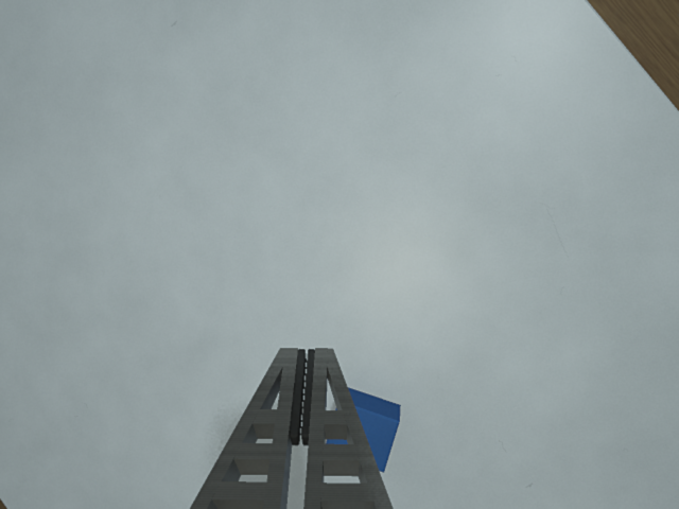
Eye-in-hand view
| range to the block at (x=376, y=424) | 22.9 centimetres |
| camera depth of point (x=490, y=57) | 22.6 centimetres |
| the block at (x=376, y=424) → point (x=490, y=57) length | 21.1 centimetres |
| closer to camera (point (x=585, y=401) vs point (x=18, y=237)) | point (x=585, y=401) |
